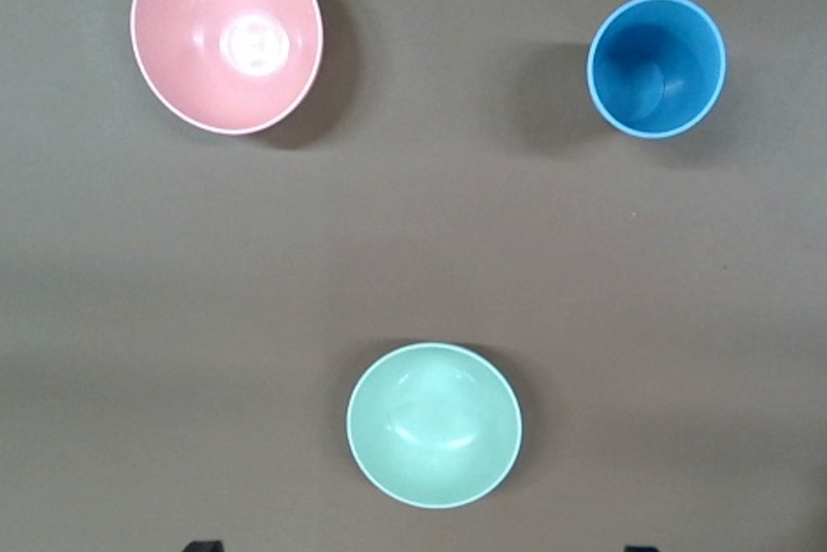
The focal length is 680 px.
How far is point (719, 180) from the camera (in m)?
0.527
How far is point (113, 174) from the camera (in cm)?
54.9
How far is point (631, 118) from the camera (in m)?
0.515
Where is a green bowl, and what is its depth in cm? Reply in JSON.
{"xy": [432, 417], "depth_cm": 57.6}
